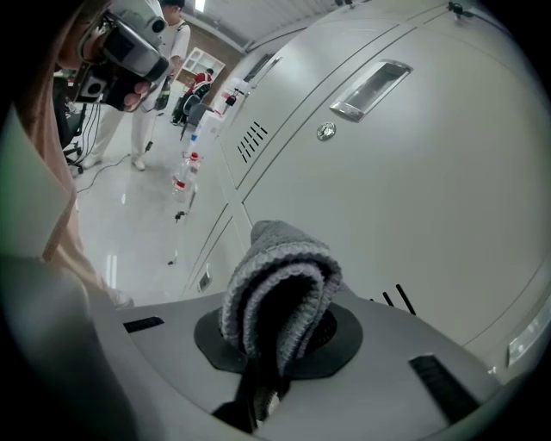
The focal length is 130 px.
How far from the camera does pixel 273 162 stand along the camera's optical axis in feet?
0.511

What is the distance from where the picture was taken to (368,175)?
0.280ft

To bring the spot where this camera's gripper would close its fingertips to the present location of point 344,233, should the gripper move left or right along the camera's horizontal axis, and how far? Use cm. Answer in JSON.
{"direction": "right", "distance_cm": 5.7}

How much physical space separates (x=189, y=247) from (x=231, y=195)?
31.0 cm

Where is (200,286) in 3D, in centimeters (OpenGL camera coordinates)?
(-22.0, -18.3, -30.1)

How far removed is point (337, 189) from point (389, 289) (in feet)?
0.281

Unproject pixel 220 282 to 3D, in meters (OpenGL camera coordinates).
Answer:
(-0.112, -0.118, -0.219)

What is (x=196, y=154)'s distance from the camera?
3.478 ft

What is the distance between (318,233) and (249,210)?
105 millimetres

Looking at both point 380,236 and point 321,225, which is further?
point 321,225

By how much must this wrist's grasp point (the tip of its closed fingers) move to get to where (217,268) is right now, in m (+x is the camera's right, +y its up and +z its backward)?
(-0.116, -0.042, -0.125)

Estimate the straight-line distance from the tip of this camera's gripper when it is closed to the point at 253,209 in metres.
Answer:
0.097

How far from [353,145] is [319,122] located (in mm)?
50

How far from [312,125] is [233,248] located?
0.198 m

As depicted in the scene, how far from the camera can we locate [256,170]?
0.176 meters

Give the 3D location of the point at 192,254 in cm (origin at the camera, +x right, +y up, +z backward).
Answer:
(-27.9, -11.1, -36.0)

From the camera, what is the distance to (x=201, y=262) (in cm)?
29.2

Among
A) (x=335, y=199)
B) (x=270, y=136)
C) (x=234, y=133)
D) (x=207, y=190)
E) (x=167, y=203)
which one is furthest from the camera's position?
(x=167, y=203)

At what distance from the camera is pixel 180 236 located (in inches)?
20.51

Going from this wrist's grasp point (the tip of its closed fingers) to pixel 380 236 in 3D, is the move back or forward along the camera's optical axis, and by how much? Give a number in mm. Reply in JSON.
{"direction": "back", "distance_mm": 29}

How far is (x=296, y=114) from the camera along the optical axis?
139mm

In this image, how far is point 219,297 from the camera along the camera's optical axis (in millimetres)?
69

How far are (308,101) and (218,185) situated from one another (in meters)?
0.229

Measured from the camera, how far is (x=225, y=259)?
0.211 meters

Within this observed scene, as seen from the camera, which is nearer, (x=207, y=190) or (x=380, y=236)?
(x=380, y=236)

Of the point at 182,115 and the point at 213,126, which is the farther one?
the point at 182,115

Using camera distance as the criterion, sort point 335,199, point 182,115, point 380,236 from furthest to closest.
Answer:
point 182,115 → point 335,199 → point 380,236
